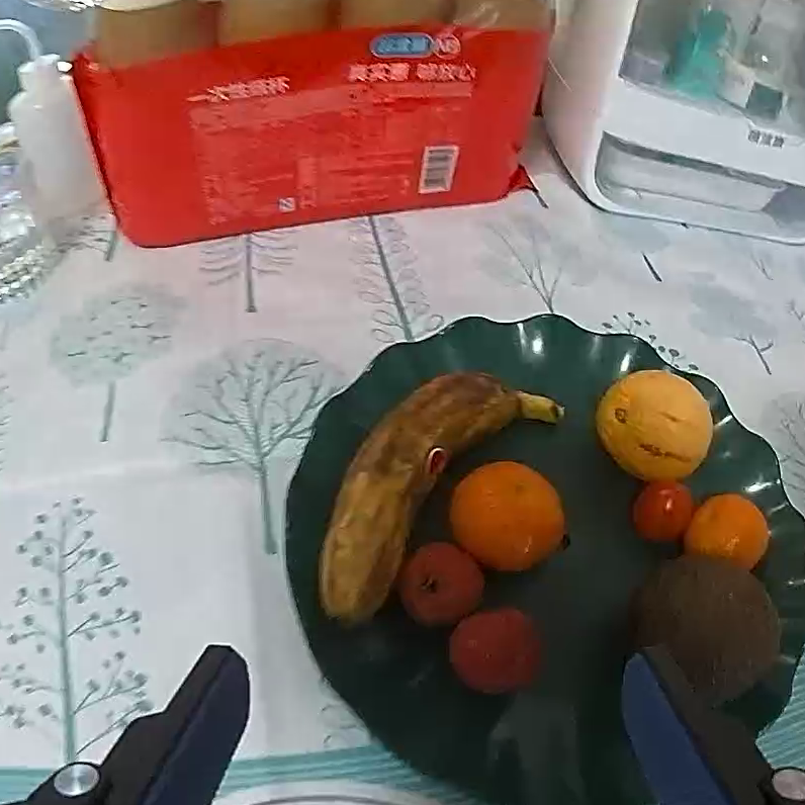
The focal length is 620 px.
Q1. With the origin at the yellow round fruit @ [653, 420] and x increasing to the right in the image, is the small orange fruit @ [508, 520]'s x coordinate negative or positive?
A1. Negative.

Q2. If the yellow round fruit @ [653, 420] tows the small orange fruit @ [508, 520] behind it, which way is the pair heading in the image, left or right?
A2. Right.

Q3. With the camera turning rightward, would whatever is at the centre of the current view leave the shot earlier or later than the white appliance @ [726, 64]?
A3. Earlier.

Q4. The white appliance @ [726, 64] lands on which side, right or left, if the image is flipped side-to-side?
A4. Left.

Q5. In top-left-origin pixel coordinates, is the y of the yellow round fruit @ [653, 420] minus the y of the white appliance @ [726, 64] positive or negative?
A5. Positive.

